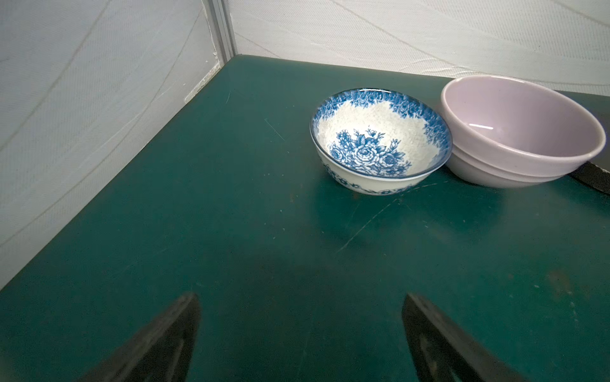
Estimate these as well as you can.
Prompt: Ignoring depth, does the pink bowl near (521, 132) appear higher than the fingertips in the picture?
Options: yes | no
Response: yes

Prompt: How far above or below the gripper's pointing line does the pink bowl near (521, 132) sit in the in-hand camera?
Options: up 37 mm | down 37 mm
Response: up 37 mm

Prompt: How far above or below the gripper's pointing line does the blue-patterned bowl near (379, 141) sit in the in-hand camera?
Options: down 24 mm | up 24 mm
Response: up 24 mm

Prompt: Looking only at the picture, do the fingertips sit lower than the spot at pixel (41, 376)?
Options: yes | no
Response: no

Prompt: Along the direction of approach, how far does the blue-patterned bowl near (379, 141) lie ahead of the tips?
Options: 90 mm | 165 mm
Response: 165 mm

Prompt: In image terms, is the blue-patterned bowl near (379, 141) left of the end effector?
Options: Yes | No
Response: No

